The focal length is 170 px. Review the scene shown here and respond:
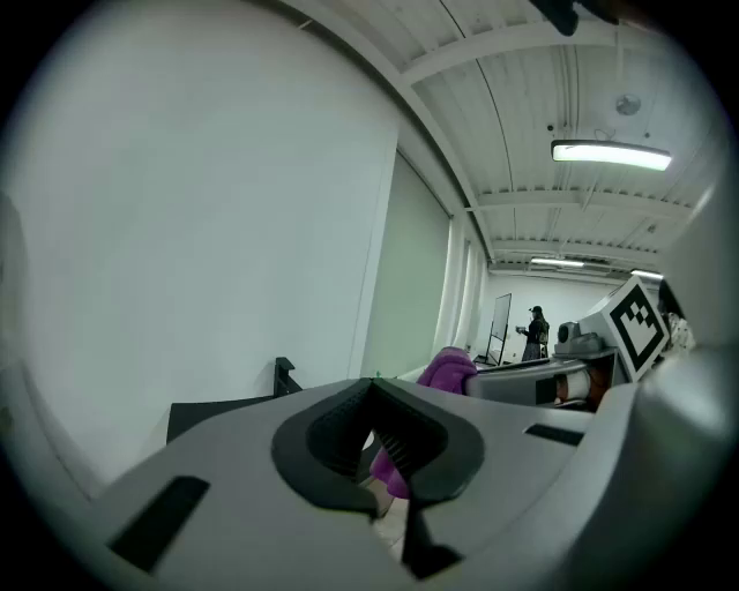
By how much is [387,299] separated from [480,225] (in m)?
2.695

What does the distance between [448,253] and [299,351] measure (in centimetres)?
245.4

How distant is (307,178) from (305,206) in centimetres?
12.9

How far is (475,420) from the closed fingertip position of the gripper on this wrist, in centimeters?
6.5

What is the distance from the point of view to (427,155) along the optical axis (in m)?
1.469

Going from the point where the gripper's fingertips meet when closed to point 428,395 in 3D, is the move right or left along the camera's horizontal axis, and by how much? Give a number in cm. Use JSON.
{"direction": "right", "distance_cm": 2.3}

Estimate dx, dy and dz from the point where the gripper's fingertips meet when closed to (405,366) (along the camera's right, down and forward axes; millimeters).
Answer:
(397, 748, 1754)

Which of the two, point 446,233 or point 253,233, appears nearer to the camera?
point 253,233

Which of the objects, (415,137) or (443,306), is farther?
(443,306)

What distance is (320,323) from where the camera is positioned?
2.519 feet

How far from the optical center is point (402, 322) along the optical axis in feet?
5.539

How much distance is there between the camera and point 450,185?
193.2 cm

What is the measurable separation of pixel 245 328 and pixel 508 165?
294.7 cm

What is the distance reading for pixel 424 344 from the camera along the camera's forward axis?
7.024ft

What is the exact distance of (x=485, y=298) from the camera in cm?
439.6

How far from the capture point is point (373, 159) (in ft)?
2.932

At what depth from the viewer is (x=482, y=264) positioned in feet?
12.669

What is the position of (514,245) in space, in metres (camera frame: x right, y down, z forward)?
(3.416, -1.195, 3.348)

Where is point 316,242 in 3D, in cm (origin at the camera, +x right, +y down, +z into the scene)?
(-22.8, -22.7, 71.4)

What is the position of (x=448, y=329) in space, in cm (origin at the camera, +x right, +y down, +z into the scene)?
(110.7, 47.9, 230.9)

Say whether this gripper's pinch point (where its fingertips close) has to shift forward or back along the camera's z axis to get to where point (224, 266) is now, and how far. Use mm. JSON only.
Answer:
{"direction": "forward", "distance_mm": 358}

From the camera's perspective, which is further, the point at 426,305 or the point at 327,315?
the point at 426,305

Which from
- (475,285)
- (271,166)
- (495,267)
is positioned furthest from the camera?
(495,267)

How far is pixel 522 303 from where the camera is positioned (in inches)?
151.80

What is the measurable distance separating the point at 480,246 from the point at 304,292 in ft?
13.755

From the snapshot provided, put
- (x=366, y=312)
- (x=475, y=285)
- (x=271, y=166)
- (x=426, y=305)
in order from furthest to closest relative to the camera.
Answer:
(x=475, y=285)
(x=426, y=305)
(x=366, y=312)
(x=271, y=166)

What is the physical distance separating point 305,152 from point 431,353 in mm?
2562
